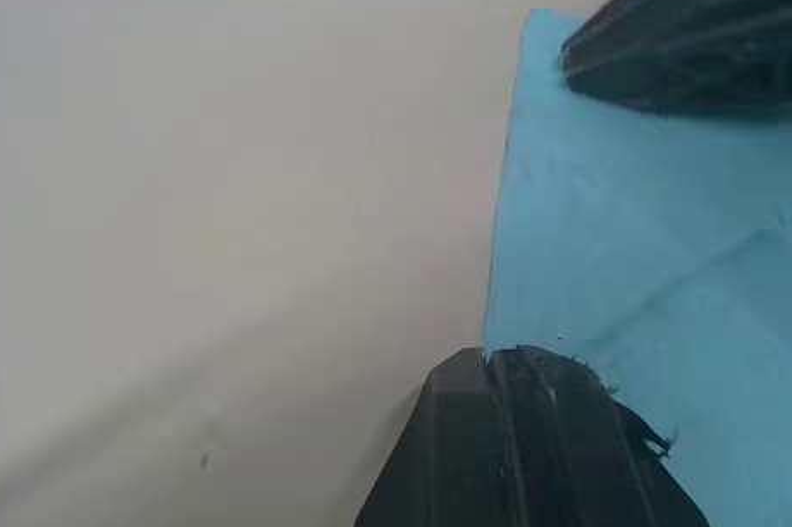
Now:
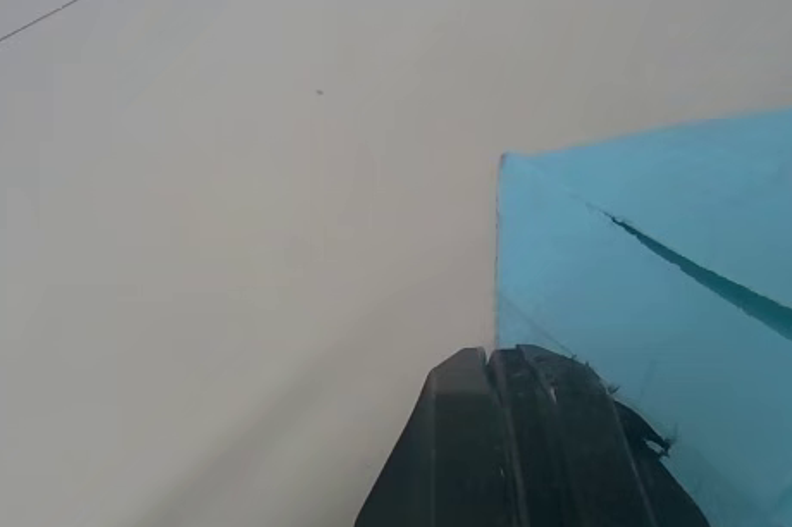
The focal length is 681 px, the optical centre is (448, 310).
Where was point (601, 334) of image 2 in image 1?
[587, 153]
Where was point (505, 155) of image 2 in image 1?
[529, 10]
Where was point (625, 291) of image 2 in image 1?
[612, 129]
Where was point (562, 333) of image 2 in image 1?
[556, 144]
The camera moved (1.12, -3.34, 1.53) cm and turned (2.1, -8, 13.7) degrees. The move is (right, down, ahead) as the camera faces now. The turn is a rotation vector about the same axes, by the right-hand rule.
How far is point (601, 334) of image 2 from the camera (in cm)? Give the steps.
Same point in image 1: (587, 153)
Lens distortion: small
Without the rotation = (587, 153) rotated by (-2.1, 8, -13.7) degrees = (647, 133)
Disparity in y = 133 - 334 = -201 px
Pixels from centre = 133 - 310 = -177 px
Depth = (focal length × move down - pixels from centre × move ahead) / disparity = (681 × (-3.34) - (-177) × 1.53) / (-201) = (-2274.54 - (-270.81)) / (-201) = -2003.73 / (-201) = 10.0 cm
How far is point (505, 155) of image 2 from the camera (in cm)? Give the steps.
Same point in image 1: (529, 10)
Lens distortion: small
Without the rotation = (529, 10) rotated by (-2.1, 8, -13.7) degrees = (553, 12)
Disparity in y = 12 - 155 = -143 px
Pixels from centre = 12 - 310 = -298 px
Depth = (focal length × move down - pixels from centre × move ahead) / disparity = (681 × (-3.34) - (-298) × 1.53) / (-143) = (-2274.54 - (-455.94)) / (-143) = -1818.6 / (-143) = 12.7 cm
